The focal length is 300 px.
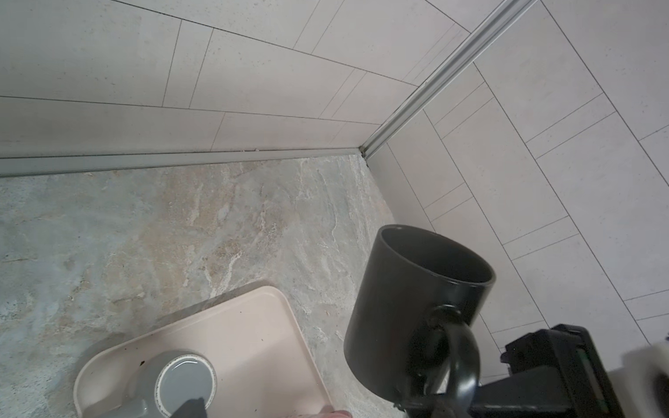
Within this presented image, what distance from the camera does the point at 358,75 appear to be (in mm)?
595

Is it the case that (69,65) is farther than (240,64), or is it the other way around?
(240,64)

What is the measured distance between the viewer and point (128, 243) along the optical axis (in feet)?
1.208

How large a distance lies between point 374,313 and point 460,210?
627 millimetres

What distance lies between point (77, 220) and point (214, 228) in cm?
16.6

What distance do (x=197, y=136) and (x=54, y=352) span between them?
1.111 ft

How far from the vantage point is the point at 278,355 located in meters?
0.414

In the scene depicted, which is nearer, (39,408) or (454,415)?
(454,415)

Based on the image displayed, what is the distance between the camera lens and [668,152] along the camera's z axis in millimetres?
529

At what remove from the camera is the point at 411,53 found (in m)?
0.619

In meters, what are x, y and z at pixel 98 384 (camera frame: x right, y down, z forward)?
(-0.248, 0.172, 0.280)

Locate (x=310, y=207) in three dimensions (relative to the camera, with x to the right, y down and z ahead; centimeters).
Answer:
(-5.2, 0.2, 60.9)

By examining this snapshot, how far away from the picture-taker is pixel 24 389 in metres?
0.250

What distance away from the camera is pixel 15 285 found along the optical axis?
0.283 metres

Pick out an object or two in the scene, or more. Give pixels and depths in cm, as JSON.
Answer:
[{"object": "black mug", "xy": [411, 310], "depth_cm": 17.6}]

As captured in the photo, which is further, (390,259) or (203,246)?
(203,246)

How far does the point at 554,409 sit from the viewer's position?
0.146 metres

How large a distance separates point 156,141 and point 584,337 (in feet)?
1.759
